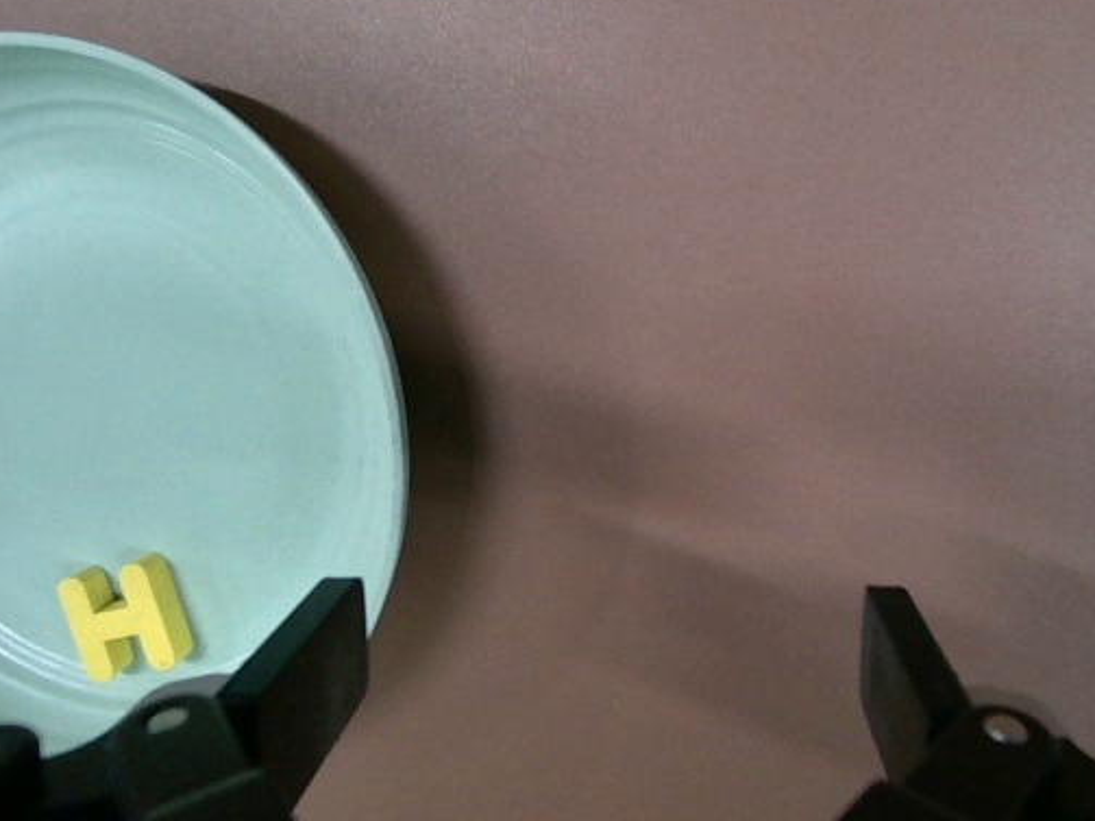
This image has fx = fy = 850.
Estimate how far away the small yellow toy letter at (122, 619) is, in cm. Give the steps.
Physical span ~ 3.1 cm
Endpoints: (75, 635), (179, 602)
Span in pixels = sqrt((179 - 75)**2 + (635 - 602)**2) = 109 px
Depth = focal length * physical span / span in pixels = 850 * 3.1 / 109 = 24.2 cm
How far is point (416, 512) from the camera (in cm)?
23.0
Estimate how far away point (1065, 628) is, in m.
0.213
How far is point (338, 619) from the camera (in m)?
0.138
